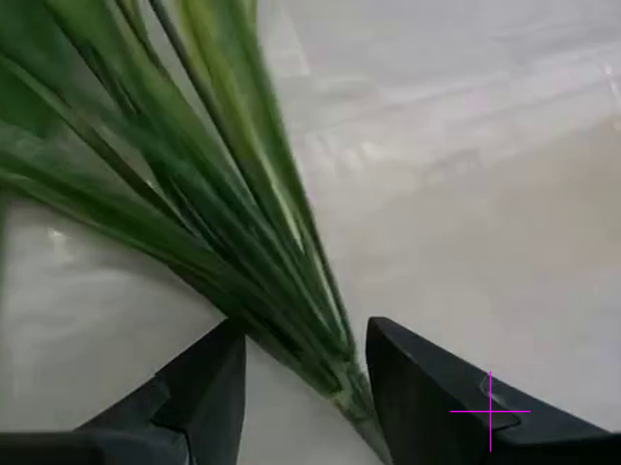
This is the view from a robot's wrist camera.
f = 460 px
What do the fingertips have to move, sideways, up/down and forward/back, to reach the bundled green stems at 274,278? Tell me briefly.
0.8 cm left, 1.2 cm up and 1.0 cm forward in the gripper frame.
